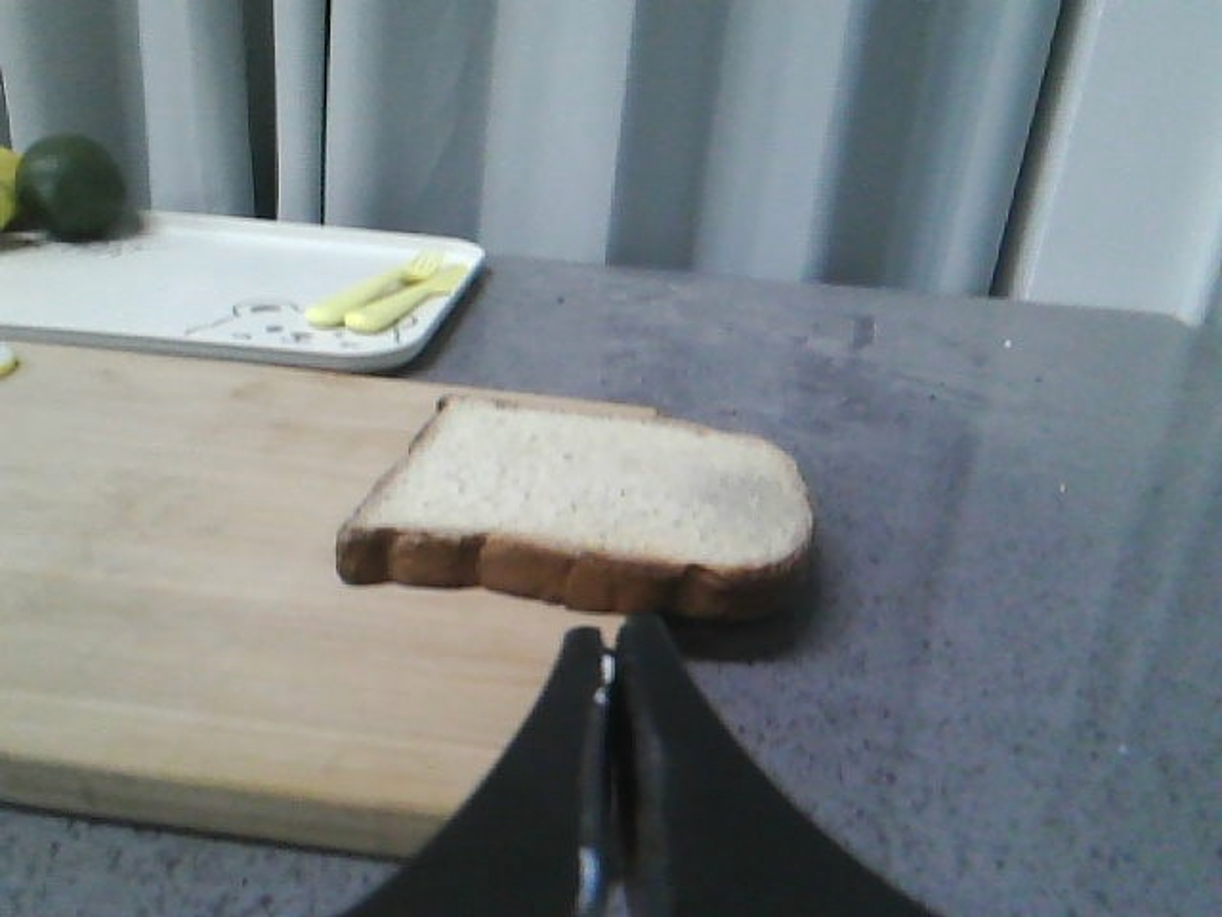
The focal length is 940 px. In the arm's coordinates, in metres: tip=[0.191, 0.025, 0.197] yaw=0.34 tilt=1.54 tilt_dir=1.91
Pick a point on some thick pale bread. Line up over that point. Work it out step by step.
Thick pale bread: pixel (583, 511)
Where the gripper would land: below the picture
Offset right in the picture ≈ -0.010 m
Offset up in the picture ≈ 0.165 m
Picture right, in the arm's axes = (cos(yaw), sin(yaw)) = (cos(0.34), sin(0.34)) = (0.943, 0.333)
Picture up, in the arm's axes = (-sin(yaw), cos(yaw)) = (-0.333, 0.943)
Move = offset right * picture right + offset up * picture up = -0.010 * (0.943, 0.333) + 0.165 * (-0.333, 0.943) = (-0.064, 0.152) m
Target = tip + move = (0.191, 0.025) + (-0.064, 0.152) = (0.127, 0.177) m
Distance to move = sqrt((-0.064)^2 + 0.152^2) = 0.165 m
Already lined up (within 0.02 m)? 0.165 >= 0.02, so no
